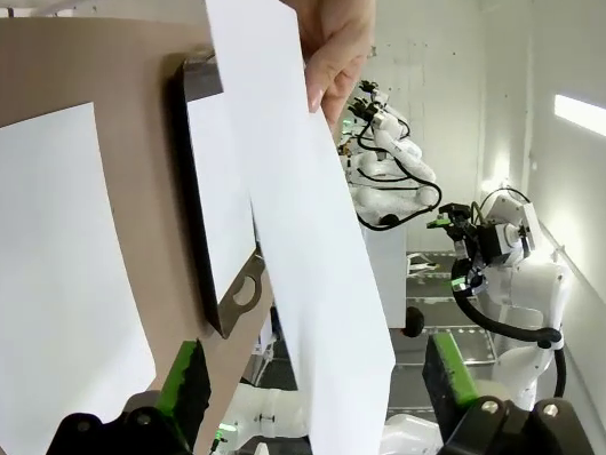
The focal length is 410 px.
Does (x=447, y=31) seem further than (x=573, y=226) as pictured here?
Yes

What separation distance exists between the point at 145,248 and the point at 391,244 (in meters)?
2.141

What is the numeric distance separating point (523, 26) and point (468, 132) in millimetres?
1737

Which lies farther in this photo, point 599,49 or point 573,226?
point 573,226

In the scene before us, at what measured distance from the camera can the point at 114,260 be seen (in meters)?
0.358

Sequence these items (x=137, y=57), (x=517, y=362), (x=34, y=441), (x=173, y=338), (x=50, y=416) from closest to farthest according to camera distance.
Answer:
1. (x=34, y=441)
2. (x=50, y=416)
3. (x=137, y=57)
4. (x=173, y=338)
5. (x=517, y=362)

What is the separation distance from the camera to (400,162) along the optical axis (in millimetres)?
2207

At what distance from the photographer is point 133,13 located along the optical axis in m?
1.650

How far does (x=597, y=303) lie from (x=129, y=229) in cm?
309.8

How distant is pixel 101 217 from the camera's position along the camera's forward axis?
33.7cm

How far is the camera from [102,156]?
0.335 metres

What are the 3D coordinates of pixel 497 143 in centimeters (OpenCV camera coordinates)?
(231.0, -97.5, 444.5)

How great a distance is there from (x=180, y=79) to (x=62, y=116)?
0.579 ft

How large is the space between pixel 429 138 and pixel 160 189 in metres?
5.097

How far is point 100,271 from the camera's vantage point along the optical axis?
1.099 ft

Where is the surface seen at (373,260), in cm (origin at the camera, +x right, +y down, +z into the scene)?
(42.4, 19.7, 246.4)

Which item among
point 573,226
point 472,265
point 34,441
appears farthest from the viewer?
point 573,226

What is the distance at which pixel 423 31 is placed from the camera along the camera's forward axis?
14.941ft

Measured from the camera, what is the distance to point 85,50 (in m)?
0.296

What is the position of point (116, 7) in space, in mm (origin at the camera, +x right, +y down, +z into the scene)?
(-827, -970, 1515)

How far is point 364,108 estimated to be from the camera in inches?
89.95

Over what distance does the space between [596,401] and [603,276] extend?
2.971ft
